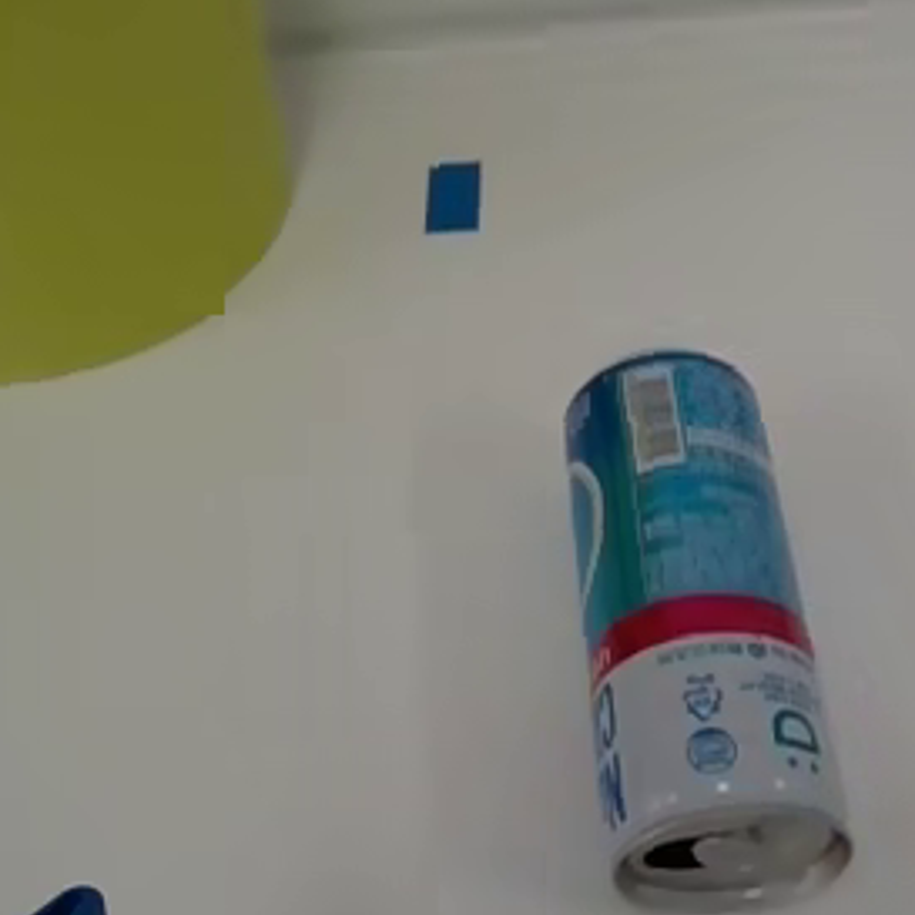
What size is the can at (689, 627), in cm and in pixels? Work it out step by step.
Real size ≈ 13.4 cm
Edge pixels: (641, 357), (740, 905)
Size in the image = √((740 - 641)² + (905 - 357)²) = 557 px
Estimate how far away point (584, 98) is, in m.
0.490
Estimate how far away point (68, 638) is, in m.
0.351
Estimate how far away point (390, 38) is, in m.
0.523
